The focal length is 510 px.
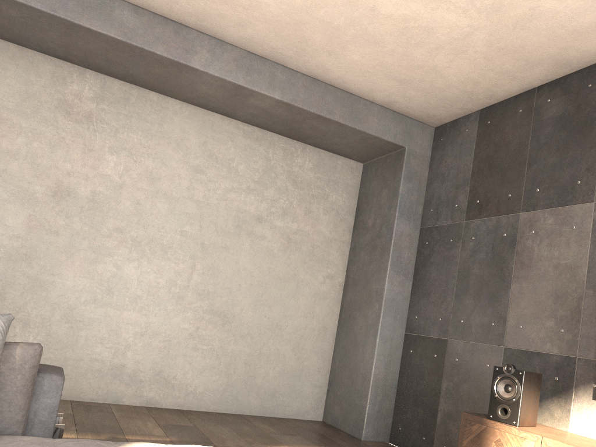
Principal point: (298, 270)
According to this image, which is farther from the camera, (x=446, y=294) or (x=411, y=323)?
(x=411, y=323)

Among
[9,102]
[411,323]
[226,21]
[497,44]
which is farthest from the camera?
[411,323]

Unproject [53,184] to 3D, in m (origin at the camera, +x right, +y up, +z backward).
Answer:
(-2.01, 0.71, -4.22)

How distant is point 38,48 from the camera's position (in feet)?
13.6

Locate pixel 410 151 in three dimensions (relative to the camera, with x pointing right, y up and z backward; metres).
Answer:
(1.07, 1.14, -4.91)

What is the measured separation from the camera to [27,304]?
4124 millimetres

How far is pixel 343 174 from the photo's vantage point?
17.9 feet

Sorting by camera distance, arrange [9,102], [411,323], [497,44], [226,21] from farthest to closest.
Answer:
[411,323] > [9,102] > [226,21] > [497,44]

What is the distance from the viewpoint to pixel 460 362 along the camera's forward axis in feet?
13.6

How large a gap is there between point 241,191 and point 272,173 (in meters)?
0.38

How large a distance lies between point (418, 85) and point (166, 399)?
11.4 feet

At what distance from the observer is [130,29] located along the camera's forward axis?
3798mm

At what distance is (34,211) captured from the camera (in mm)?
4158

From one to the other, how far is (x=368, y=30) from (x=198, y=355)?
3059 millimetres

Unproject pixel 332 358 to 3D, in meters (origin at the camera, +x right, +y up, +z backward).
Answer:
(0.35, -0.92, -5.34)

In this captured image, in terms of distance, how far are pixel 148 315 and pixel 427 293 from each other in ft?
8.21

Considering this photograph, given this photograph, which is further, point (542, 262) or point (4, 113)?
point (4, 113)

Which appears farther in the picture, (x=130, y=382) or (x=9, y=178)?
(x=130, y=382)

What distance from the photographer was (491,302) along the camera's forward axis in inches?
157

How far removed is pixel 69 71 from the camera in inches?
169

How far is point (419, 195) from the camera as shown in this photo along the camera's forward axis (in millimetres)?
4952

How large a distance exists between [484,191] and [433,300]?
3.38 ft

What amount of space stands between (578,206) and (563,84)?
0.98 m
